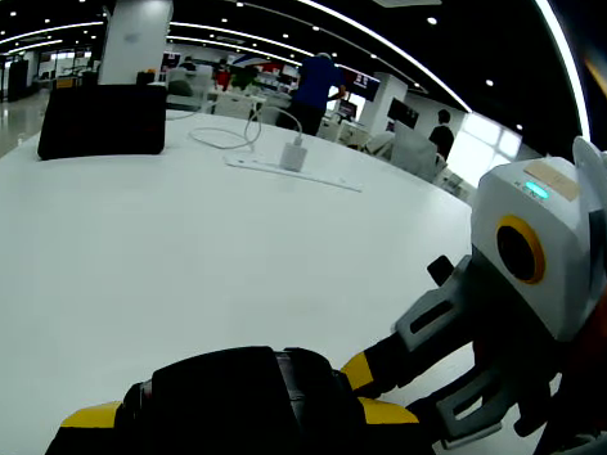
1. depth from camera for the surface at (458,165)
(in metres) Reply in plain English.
In camera coordinates, the surface at (458,165) has a depth of 5.343 m.
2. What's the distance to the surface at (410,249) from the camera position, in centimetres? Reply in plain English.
Relative to the camera, the surface at (410,249) sits at a depth of 42.5 cm.
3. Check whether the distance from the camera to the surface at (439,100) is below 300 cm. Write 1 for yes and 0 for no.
0
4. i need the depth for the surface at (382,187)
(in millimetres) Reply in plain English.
From where the picture was taken, the surface at (382,187) is about 759 mm away.
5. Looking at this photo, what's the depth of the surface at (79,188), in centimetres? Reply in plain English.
The surface at (79,188) appears at a camera distance of 25.0 cm.
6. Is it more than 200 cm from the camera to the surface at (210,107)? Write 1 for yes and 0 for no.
1
